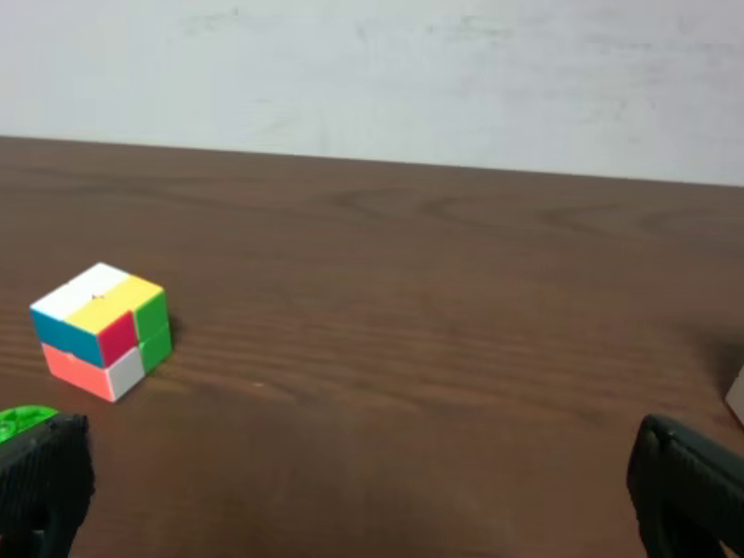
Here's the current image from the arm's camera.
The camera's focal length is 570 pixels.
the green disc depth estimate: 26.4 cm.
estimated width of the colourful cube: 7.6 cm.
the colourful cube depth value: 29.2 cm.
